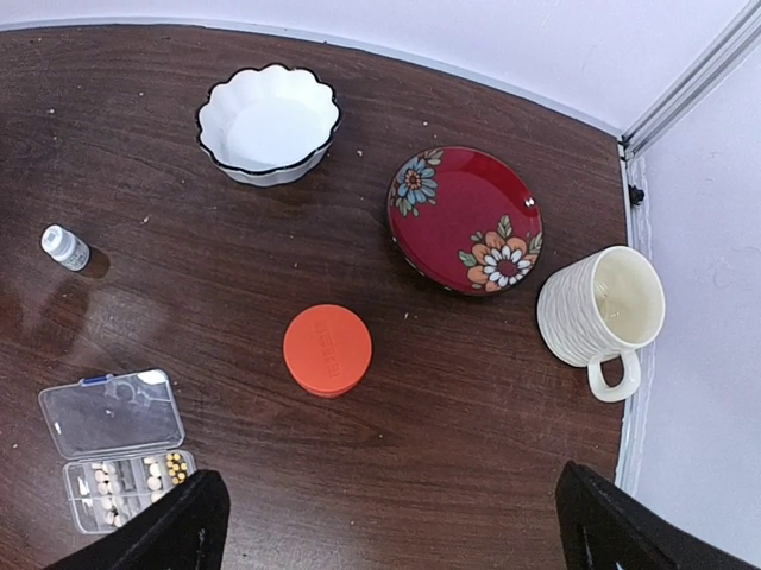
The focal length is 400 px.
Q: With x increasing rightward in the image, would sorting the list [the patterned mug, the small white bottle seen at <62, 244>] by ascending x leave it unchanged?
A: no
Q: Suppose the image is a map with north at the bottom. Is the orange cap seen at <326, 343> north of the small white bottle seen at <62, 244>?
A: yes
Q: In a top-bottom mirrored copy of this photo, which side shows the patterned mug, left or right?
A: right
Q: Which side of the orange cap seen at <326, 343> is the inner side, facing the small white bottle seen at <62, 244>, in the image, left or right?
A: left
Q: If the camera moved only as far as the orange cap seen at <326, 343> is away, would it still fall short of the patterned mug?
A: yes
